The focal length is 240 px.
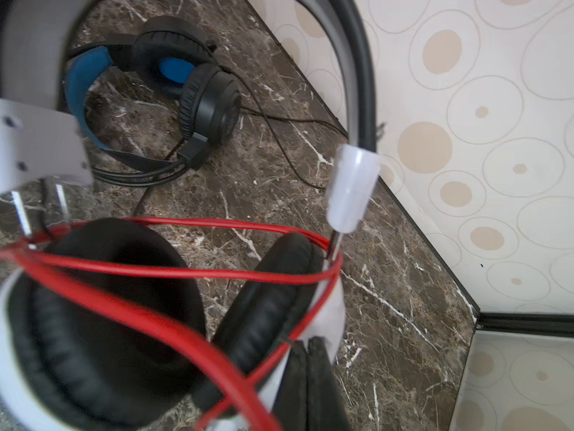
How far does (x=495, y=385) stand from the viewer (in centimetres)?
46.9

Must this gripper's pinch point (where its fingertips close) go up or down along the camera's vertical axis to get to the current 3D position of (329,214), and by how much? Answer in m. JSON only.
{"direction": "up", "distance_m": 0.049}

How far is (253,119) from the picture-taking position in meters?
0.434

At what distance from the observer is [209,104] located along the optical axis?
30.3 centimetres

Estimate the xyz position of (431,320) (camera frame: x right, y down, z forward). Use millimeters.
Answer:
(294, 200, 469)

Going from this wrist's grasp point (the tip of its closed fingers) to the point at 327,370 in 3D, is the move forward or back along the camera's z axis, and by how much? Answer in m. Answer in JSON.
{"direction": "back", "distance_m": 0.021}

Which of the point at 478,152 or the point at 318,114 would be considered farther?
the point at 318,114

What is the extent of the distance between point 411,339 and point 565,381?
275 mm

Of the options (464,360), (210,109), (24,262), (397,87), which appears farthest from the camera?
(464,360)

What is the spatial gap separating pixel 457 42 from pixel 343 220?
1.381 feet

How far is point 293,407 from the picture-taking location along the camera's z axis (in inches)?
2.46

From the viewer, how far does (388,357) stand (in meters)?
0.407

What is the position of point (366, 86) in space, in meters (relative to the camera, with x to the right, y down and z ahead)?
(0.031, -0.047, 0.091)

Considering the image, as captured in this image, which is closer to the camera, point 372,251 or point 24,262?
point 24,262

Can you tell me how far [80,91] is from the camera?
0.314 m

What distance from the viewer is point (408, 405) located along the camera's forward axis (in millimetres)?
396

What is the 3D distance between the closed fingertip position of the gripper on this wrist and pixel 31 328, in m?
0.103

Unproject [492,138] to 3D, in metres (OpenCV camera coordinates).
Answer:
(0.345, -0.121, 0.375)

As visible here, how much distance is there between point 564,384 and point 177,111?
2.586ft

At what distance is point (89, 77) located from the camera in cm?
32.3

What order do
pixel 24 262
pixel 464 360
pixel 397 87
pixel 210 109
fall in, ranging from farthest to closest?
1. pixel 464 360
2. pixel 397 87
3. pixel 210 109
4. pixel 24 262

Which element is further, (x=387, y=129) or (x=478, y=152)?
(x=387, y=129)

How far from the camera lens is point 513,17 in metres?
0.289

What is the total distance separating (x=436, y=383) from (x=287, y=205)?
0.414 metres

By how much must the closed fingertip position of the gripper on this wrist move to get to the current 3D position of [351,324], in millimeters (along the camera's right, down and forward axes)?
(101, 121, 302)

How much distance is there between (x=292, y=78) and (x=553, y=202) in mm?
512

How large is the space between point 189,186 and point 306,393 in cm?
33.3
